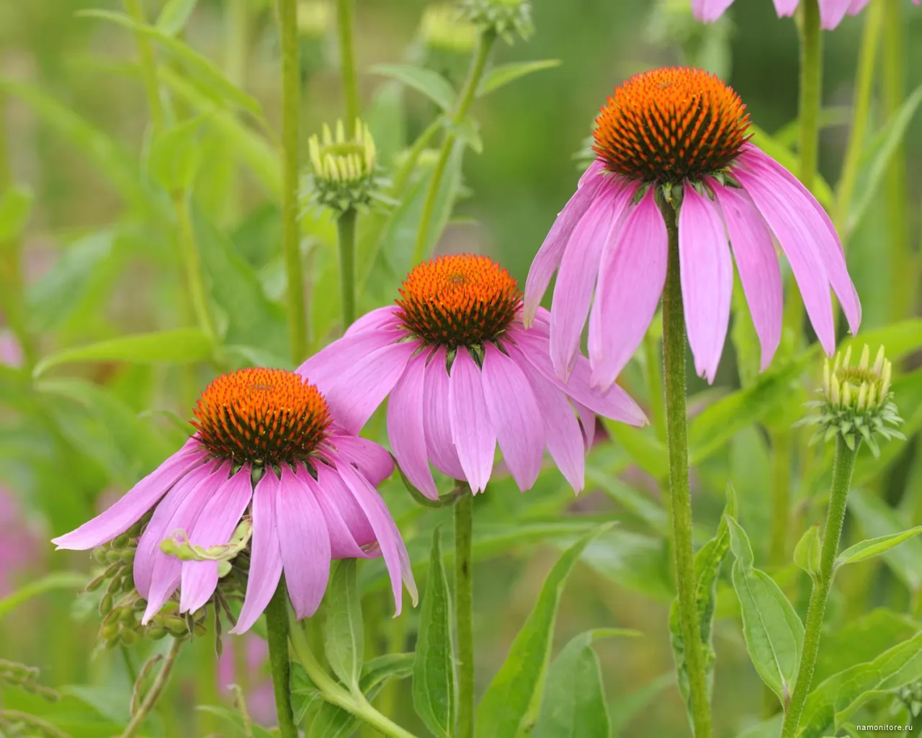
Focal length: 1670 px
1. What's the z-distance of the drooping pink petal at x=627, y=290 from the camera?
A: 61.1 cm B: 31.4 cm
B
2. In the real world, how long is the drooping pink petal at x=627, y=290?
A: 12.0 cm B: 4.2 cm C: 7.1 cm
B
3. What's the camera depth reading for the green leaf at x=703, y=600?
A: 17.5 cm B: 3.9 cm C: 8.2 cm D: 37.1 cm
D
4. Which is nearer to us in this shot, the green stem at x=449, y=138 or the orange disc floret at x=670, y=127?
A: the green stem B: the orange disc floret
B
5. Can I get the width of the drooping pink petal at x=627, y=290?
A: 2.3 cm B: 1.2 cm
B
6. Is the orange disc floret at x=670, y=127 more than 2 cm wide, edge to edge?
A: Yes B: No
A
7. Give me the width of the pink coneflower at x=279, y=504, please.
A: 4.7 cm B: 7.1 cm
B
